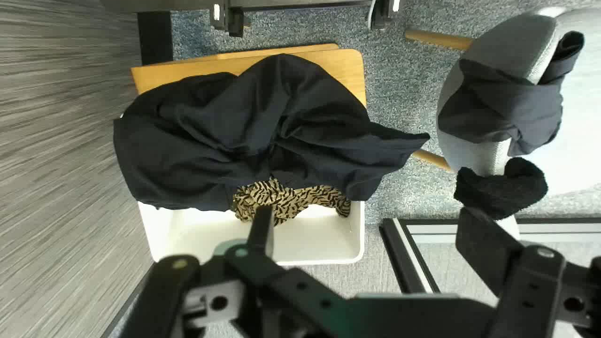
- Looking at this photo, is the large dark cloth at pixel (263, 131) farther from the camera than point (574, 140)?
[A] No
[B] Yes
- A
